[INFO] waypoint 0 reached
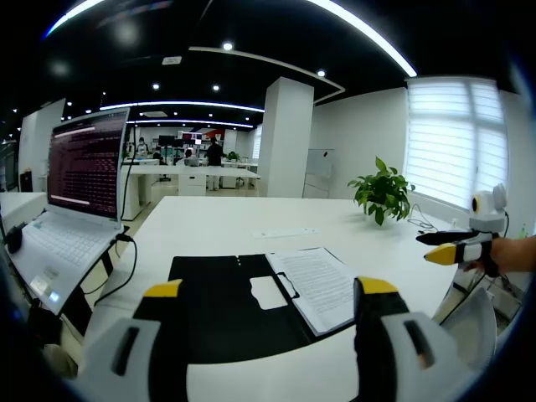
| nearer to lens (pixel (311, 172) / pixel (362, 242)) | pixel (362, 242) |
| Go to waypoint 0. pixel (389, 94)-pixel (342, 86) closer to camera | pixel (389, 94) |
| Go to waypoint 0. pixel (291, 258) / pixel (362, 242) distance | 0.31 m |
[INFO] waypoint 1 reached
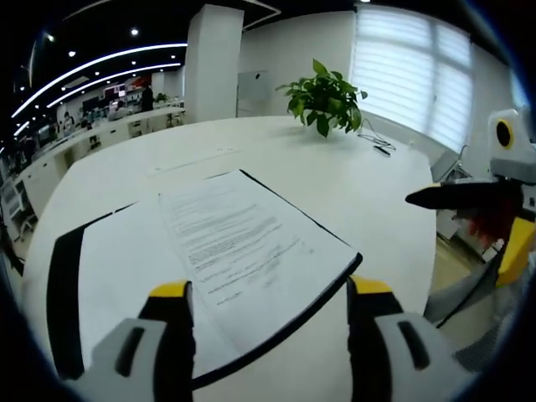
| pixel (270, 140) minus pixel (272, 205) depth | 0.35 m |
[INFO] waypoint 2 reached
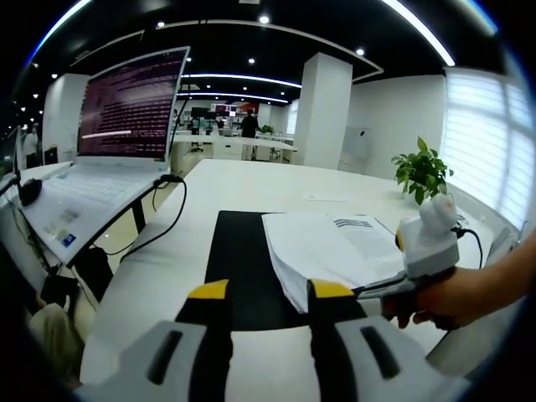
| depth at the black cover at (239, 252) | 0.31 m |
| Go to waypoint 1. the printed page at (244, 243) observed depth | 0.22 m |
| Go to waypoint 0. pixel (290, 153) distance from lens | 2.89 m |
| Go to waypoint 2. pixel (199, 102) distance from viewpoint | 5.46 m |
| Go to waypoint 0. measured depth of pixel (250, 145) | 5.32 m |
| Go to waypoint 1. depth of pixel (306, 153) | 0.55 m |
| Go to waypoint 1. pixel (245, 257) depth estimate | 0.20 m |
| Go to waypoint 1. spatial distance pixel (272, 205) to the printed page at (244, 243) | 0.09 m |
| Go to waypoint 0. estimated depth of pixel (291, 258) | 0.43 m |
